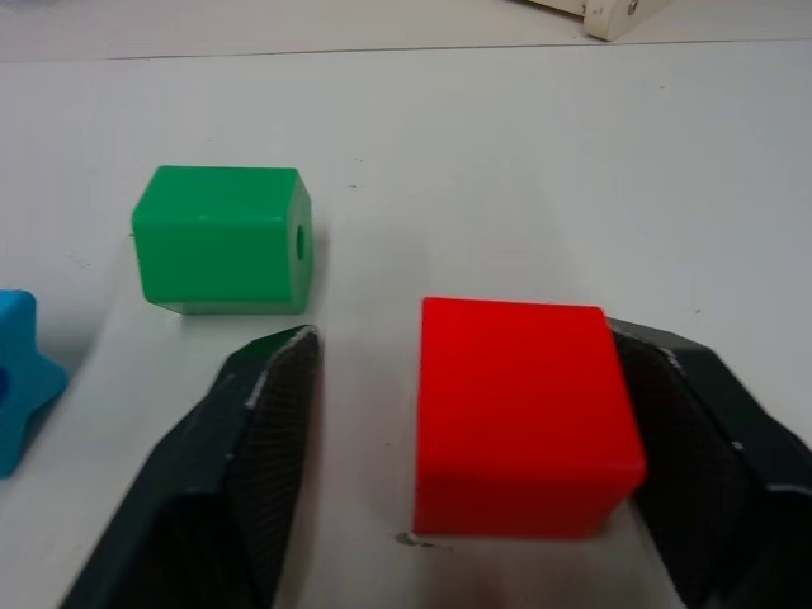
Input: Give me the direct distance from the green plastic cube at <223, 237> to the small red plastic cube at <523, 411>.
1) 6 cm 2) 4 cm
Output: 1
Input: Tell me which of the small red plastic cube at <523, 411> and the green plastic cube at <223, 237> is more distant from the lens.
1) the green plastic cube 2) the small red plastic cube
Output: 1
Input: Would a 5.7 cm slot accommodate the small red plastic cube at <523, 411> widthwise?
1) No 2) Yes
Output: 2
